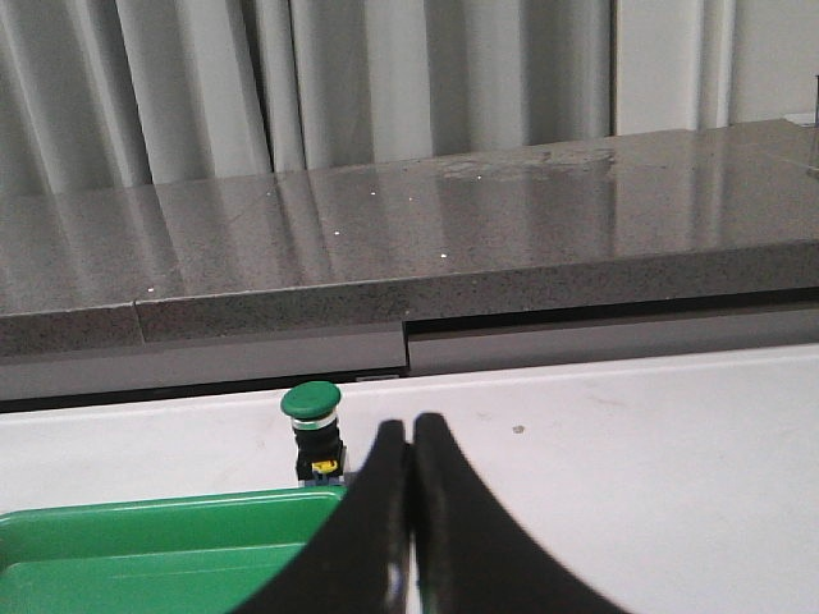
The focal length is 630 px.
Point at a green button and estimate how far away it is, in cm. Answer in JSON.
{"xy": [309, 402], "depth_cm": 39.6}
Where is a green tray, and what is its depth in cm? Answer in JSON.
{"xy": [197, 553], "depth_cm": 38.9}
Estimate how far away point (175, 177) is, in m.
1.168
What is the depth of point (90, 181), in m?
1.199
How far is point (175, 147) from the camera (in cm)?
115.4
